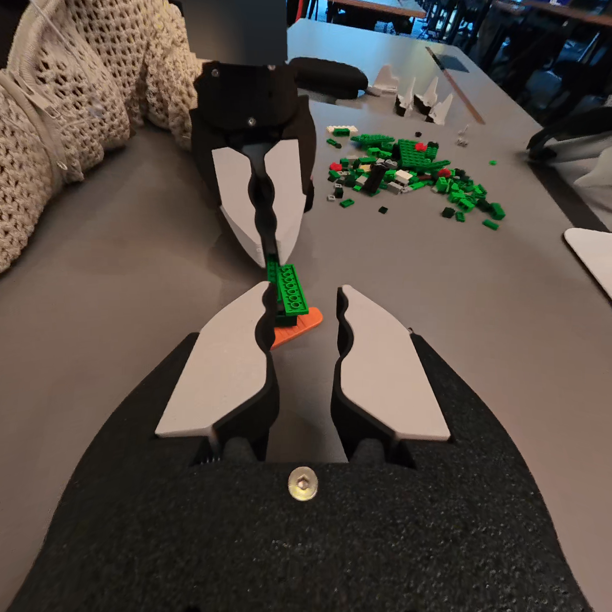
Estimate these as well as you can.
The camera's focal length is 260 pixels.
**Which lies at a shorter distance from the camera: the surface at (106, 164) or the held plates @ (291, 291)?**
The held plates @ (291, 291).

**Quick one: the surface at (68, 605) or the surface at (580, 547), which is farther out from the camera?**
The surface at (580, 547).

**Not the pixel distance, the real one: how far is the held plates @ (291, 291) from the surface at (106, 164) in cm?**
27.7 centimetres.

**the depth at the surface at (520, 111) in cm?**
69.6 centimetres.

